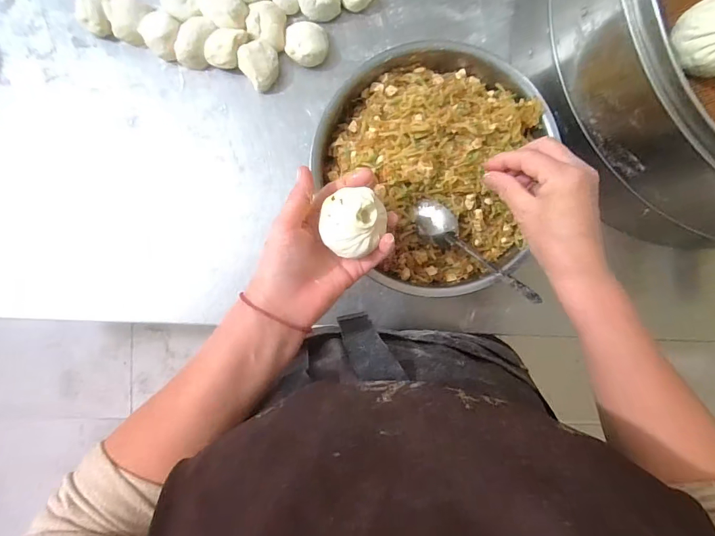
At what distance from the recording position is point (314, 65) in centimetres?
46.7

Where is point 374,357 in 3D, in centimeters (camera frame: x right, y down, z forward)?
(1.3, 7.0, 30.9)

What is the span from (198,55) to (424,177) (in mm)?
304

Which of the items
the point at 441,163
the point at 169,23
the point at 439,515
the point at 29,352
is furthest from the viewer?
the point at 29,352

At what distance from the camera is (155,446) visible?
0.277 meters

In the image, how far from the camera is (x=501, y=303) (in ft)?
1.628

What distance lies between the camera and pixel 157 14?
45.0 centimetres

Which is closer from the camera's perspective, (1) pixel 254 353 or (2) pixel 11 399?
(1) pixel 254 353

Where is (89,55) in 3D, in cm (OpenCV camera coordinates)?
(-32.5, -25.8, 47.7)

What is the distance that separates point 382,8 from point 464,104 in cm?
17.9

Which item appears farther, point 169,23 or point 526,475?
point 169,23

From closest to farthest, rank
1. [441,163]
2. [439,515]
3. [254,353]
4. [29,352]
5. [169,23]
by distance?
[439,515], [254,353], [441,163], [169,23], [29,352]

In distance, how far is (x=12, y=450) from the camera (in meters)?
1.275

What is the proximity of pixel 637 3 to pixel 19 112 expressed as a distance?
645 millimetres

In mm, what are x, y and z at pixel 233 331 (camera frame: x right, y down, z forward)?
(-94, 48, 300)

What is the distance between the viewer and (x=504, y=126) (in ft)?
1.366

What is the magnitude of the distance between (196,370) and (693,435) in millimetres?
361

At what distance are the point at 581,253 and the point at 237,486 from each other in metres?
0.289

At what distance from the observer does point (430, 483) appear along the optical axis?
0.183 meters

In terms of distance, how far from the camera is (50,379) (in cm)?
120.1

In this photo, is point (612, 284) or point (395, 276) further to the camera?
point (395, 276)

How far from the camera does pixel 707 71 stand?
313 mm

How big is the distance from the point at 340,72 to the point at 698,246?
19.52 inches
